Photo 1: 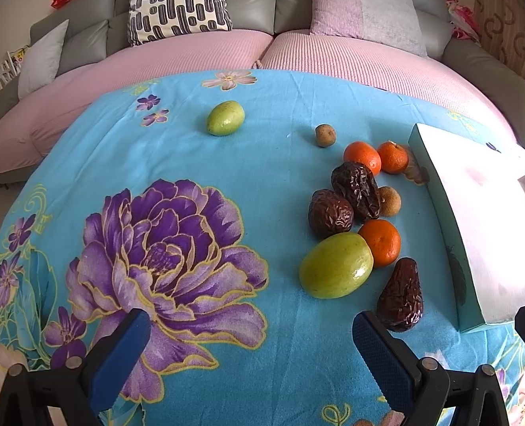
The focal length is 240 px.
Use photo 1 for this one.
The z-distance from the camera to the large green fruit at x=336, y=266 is 14.0 centimetres.
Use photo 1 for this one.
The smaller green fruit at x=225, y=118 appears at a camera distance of 25.7 centimetres.
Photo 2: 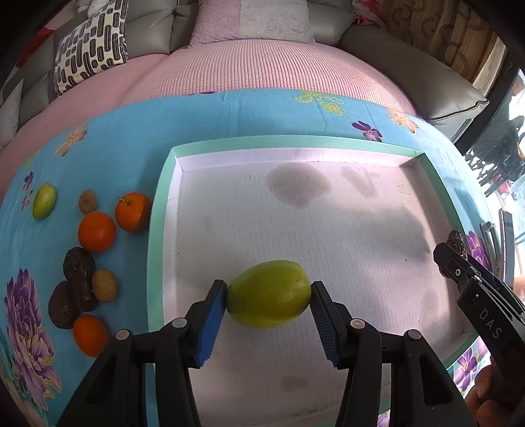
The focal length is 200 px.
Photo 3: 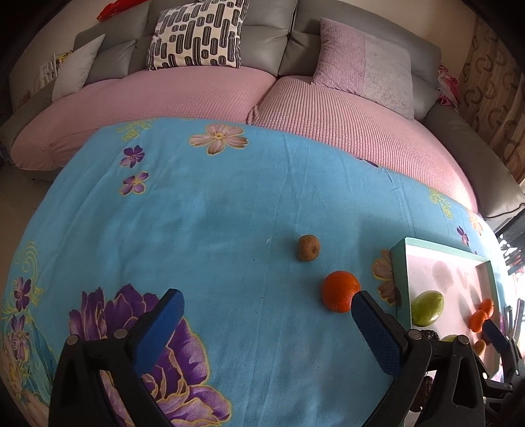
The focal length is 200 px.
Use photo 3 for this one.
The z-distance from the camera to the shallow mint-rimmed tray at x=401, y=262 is 18.6 centimetres.
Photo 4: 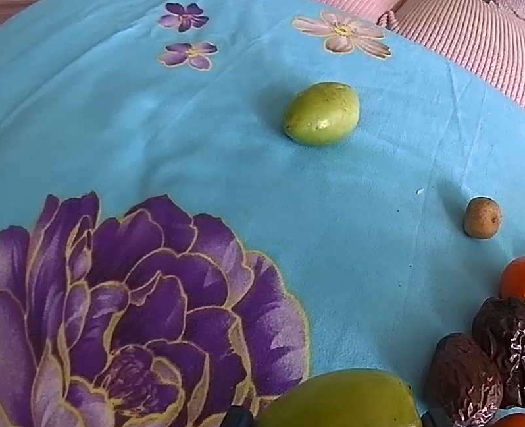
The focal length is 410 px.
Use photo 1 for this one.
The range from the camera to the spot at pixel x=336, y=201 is 17.4 centimetres.
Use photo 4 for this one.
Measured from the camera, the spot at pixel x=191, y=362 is 14.9 centimetres away.
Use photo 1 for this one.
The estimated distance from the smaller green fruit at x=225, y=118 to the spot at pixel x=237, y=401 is 26.4 centimetres.
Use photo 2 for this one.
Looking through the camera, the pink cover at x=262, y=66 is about 30.4 centimetres away.
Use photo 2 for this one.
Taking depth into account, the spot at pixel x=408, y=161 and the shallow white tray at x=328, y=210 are 15.2 centimetres apart.
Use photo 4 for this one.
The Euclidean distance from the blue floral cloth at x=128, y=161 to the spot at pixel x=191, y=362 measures 11.3 centimetres.
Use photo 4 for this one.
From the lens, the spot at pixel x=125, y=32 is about 28.7 centimetres away.
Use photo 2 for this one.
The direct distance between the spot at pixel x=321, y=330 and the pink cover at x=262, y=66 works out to 43.9 centimetres.
